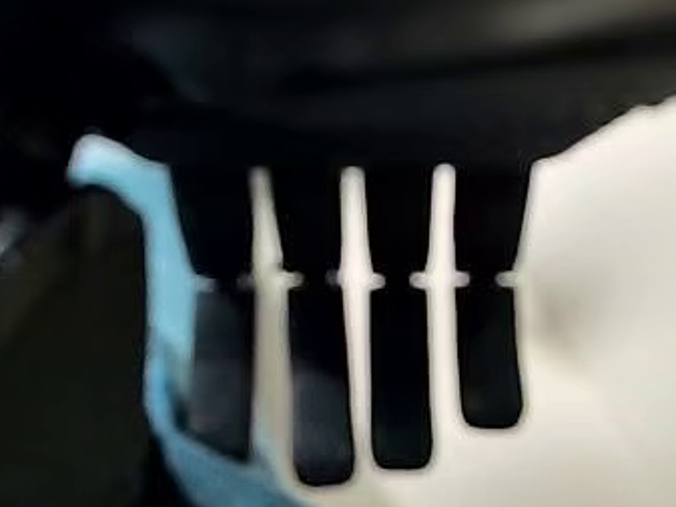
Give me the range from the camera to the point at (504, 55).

5.4 centimeters.

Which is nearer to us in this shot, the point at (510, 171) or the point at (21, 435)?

The point at (21, 435).

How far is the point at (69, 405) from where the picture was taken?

6.9 centimeters.

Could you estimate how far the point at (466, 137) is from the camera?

7.3 centimeters.

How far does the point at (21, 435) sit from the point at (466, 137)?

5.9 centimeters.

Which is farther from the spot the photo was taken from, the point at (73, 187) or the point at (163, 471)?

The point at (163, 471).

